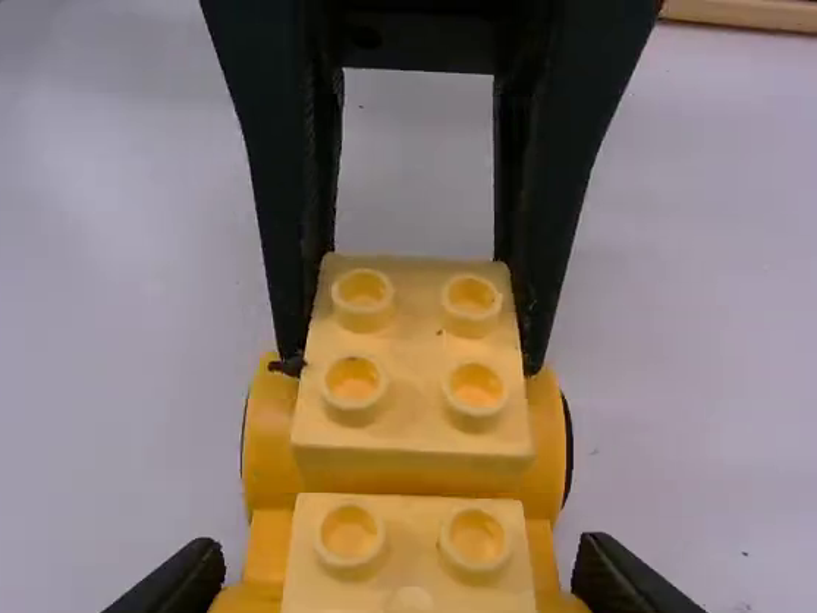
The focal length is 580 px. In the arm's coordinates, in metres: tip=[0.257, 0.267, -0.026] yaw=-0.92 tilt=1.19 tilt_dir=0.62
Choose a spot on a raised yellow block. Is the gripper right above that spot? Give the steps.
Raised yellow block: pixel (408, 352)
Spot straight below the gripper: (406, 569)
Gap right in the image ≈ -0.002 m
Gap up in the image ≈ 0.019 m
Image right, in the arm's axes = (cos(yaw), sin(yaw)) = (cos(-0.92), sin(-0.92)) = (0.606, -0.796)
Image up, in the arm's axes = (-sin(yaw), cos(yaw)) = (0.796, 0.606)
Move = gap right × image right + gap up × image up = -0.002 × (0.606, -0.796) + 0.019 × (0.796, 0.606) = (0.014, 0.013) m
New position = tip + move = (0.257, 0.267) + (0.014, 0.013) = (0.271, 0.280) m
Distance to move = √(0.014² + 0.013²) = 0.019 m
Lined up (within 0.02 m)? 0.019 < 0.02, so yes
